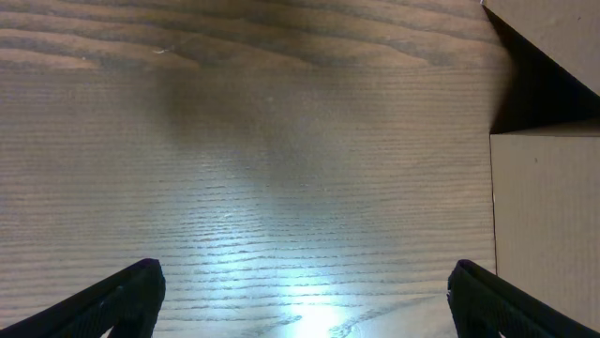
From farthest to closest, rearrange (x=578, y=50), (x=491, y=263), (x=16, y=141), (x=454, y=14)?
(x=491, y=263), (x=454, y=14), (x=16, y=141), (x=578, y=50)

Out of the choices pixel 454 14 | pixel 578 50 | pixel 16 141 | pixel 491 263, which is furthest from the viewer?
pixel 491 263

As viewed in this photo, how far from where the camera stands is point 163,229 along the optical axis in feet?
0.673

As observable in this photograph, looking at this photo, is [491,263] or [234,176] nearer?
[234,176]

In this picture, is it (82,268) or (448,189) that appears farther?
(448,189)

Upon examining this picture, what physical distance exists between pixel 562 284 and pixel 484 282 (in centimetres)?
17.1

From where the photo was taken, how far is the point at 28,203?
0.189 m

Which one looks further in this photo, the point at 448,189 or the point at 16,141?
the point at 448,189

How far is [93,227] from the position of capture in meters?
0.197

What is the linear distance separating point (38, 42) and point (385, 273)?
278 millimetres

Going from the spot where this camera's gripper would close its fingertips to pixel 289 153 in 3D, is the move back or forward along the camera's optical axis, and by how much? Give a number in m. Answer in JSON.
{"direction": "forward", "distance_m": 0.118}

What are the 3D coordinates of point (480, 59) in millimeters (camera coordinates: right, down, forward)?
(134, -83, 228)

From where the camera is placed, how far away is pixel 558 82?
0.241 meters

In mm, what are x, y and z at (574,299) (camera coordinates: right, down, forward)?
(167, 80, 186)

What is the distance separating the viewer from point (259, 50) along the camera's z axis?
0.201 metres

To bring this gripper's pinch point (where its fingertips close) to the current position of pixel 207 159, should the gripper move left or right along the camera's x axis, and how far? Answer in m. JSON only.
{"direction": "left", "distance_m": 0.063}

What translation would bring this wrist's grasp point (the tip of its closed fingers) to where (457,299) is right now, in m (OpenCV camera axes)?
(0.047, 0.005, -0.006)

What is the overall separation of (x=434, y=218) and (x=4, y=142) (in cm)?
29.5

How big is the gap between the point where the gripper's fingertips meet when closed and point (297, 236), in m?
0.127

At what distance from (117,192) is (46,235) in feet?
0.169

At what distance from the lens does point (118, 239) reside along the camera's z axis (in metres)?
0.201

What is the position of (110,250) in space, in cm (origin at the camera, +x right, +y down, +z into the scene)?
(-12.8, 5.4, 20.1)

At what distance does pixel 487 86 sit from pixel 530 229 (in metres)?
0.109

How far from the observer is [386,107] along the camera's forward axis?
0.220 metres

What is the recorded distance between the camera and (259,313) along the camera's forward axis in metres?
0.224

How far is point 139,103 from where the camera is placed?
0.633 feet

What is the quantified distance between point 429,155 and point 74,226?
25.2 cm
